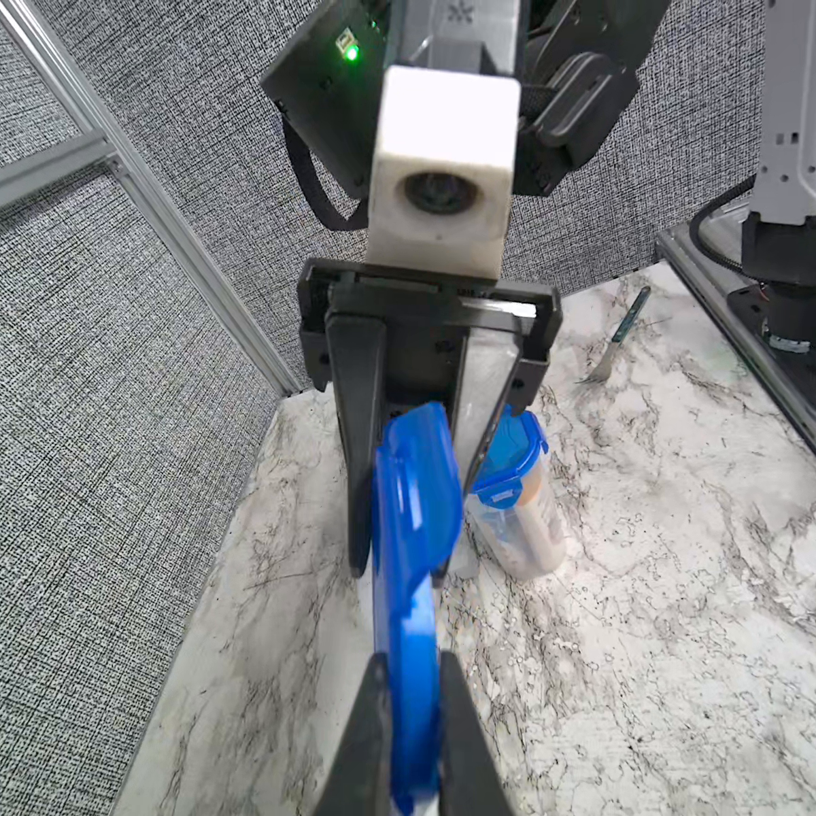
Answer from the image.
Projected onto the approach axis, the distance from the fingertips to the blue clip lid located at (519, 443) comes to 0.24 metres.
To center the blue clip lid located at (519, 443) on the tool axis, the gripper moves 0.09 metres to the right and 0.09 metres down.
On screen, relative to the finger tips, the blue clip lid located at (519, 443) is higher.
